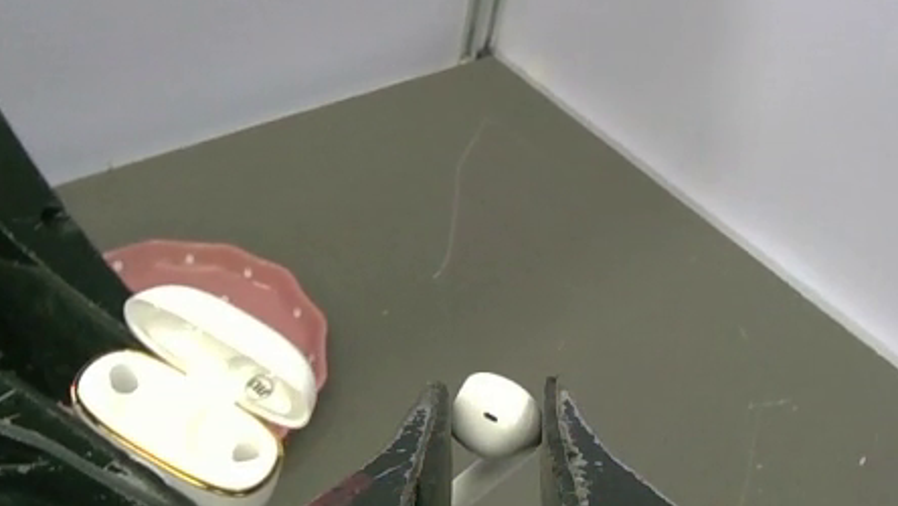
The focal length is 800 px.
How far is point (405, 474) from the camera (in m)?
0.099
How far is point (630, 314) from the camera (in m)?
0.655
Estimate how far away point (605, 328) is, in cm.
63.7
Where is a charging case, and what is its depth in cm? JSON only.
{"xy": [187, 403], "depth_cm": 19.2}
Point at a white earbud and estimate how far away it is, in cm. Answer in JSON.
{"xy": [496, 413], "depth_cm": 14.2}
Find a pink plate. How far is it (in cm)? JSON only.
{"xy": [259, 286], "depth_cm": 57.0}
